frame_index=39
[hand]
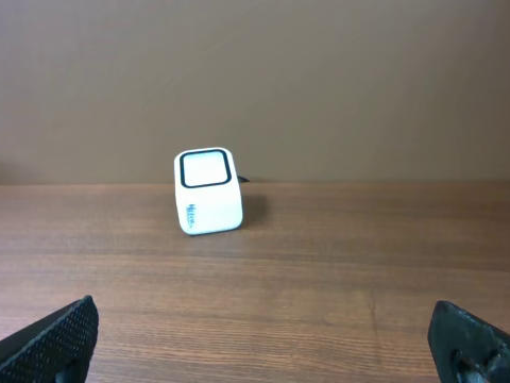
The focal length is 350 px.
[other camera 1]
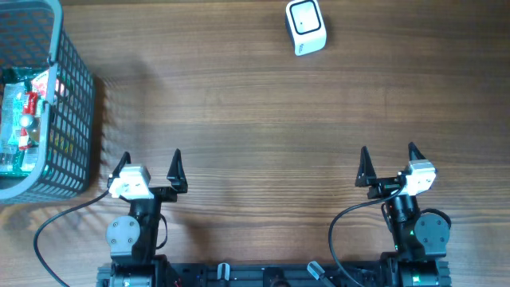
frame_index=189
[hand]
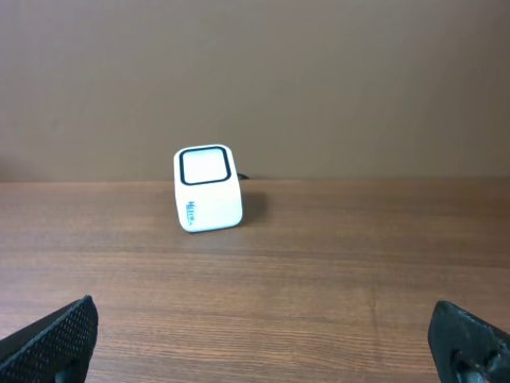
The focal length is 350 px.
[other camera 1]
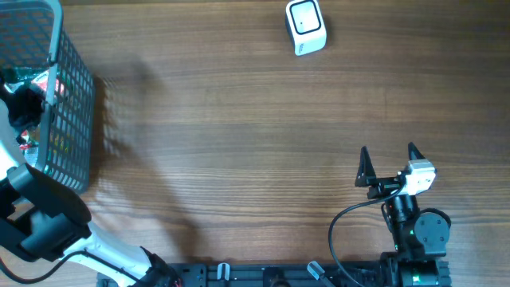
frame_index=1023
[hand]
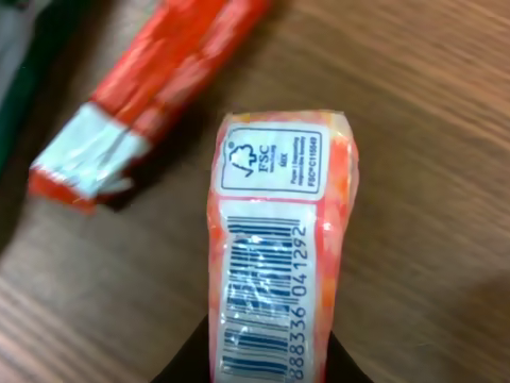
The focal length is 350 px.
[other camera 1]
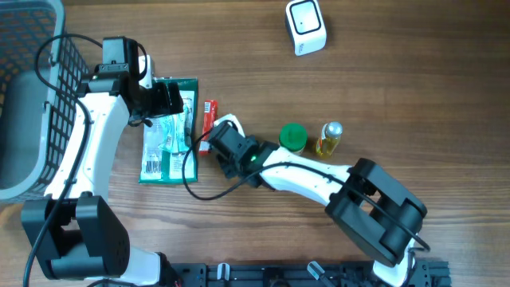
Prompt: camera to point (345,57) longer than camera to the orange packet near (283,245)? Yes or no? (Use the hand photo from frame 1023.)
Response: yes

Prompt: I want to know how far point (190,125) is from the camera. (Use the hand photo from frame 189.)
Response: 24.2 in

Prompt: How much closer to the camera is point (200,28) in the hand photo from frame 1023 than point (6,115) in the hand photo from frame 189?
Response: 21.6 in

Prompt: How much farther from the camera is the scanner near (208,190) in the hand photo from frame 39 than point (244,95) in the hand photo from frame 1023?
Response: 14.1 in

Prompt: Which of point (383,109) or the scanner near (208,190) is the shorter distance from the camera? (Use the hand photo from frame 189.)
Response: the scanner near (208,190)

